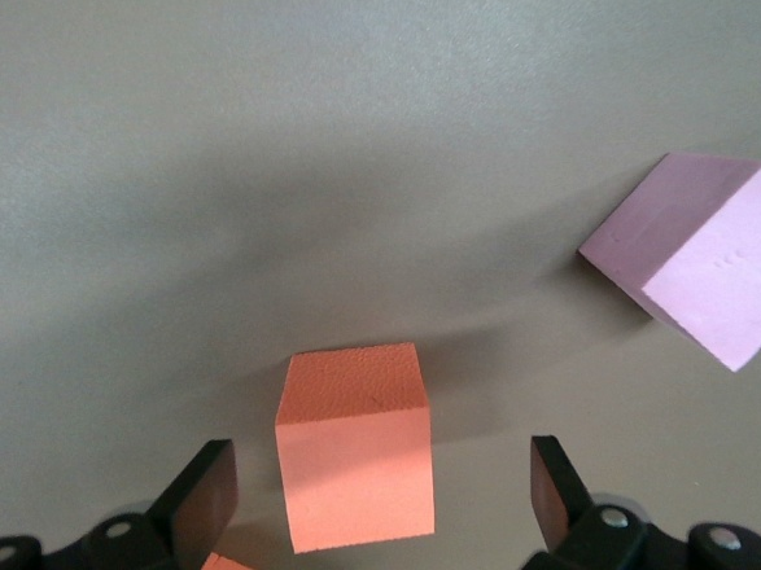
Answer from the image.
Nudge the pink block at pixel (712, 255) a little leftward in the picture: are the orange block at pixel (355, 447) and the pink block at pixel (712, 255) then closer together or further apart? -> closer together
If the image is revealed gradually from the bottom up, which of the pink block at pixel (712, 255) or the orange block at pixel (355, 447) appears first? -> the orange block
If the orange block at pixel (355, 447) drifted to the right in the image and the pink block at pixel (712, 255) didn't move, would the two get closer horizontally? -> yes
